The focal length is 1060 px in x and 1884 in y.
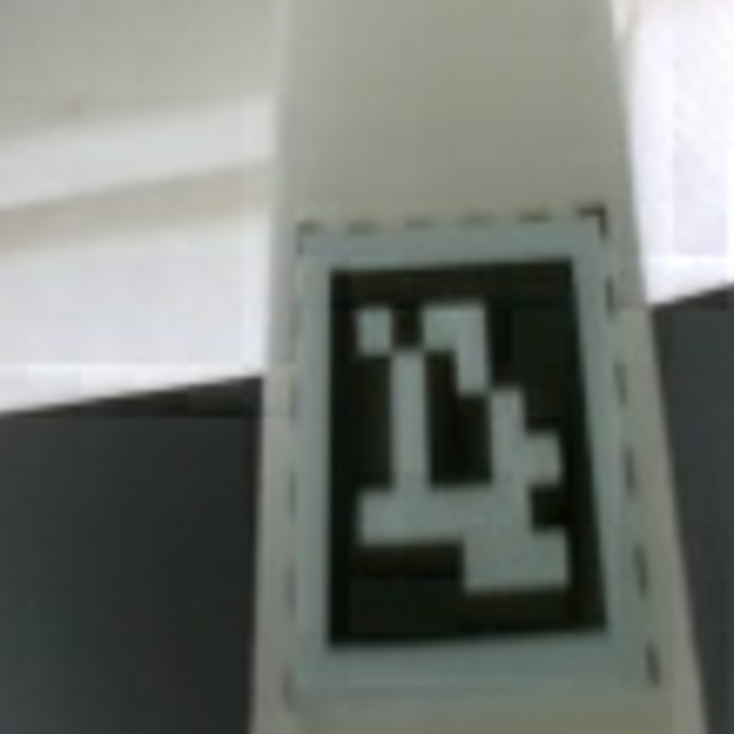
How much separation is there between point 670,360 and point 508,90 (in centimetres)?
12.7

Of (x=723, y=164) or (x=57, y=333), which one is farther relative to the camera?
(x=57, y=333)

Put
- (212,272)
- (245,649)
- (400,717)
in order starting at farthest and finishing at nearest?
(245,649) → (212,272) → (400,717)

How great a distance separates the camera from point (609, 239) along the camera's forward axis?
0.298 ft

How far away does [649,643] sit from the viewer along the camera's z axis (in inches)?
3.04

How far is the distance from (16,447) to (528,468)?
17.3 centimetres

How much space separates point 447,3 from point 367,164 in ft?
0.046

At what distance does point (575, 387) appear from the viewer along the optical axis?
0.281 ft

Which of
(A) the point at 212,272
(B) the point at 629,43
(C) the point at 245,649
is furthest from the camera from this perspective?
(C) the point at 245,649

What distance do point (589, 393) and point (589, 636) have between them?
0.013 meters

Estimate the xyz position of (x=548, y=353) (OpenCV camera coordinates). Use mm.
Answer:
(15, -1, 87)

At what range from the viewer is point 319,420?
0.086m

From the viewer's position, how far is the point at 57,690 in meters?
0.275

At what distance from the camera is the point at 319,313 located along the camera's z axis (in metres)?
0.090

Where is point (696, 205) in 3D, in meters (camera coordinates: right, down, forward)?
(0.049, -0.014, 0.157)

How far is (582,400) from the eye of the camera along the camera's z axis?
85 millimetres

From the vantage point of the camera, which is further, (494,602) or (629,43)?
(629,43)

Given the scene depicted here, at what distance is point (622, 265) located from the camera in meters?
0.090

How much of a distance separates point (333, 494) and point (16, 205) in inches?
3.73

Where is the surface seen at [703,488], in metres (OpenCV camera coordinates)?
(0.075, 0.015, 0.233)

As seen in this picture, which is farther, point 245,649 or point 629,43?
point 245,649

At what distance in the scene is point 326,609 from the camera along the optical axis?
8.0 centimetres

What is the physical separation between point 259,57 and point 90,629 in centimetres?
13.4
